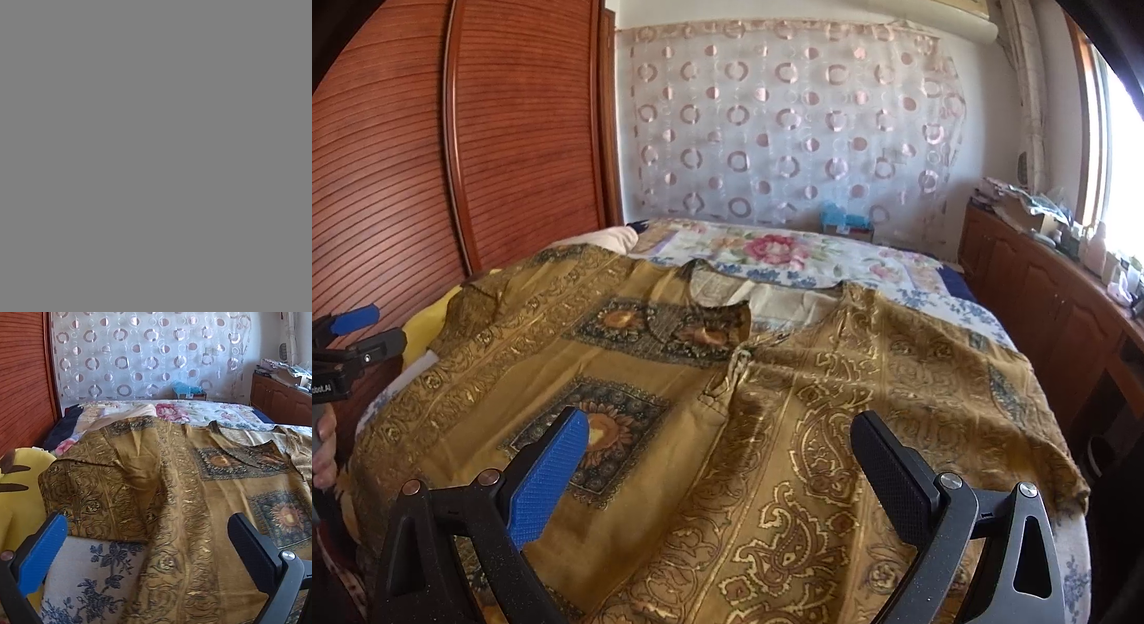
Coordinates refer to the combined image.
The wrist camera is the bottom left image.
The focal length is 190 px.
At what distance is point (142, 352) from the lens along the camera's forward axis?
5.714ft

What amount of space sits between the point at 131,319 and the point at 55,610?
7.109 feet

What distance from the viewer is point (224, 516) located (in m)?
0.207

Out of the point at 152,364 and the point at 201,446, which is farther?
the point at 152,364

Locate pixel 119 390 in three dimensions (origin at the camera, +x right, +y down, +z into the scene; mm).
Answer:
(-400, -847, 1963)

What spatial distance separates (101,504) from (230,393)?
2.276m

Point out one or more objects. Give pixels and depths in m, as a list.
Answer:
- yellow plush toy (1,502): 0.311 m

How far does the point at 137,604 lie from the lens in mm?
115

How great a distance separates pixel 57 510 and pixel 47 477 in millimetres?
54

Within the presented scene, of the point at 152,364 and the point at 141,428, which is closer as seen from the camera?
the point at 141,428

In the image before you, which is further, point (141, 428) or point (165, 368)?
point (165, 368)

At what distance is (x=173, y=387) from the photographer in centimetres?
199.9

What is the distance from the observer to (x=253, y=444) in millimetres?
350

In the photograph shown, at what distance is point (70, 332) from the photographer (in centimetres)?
149.8

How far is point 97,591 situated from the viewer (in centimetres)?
14.0

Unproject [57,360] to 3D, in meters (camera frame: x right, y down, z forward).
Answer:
(-1.075, -1.173, 1.660)

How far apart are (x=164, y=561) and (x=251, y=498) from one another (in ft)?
0.494

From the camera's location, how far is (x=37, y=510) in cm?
36.8
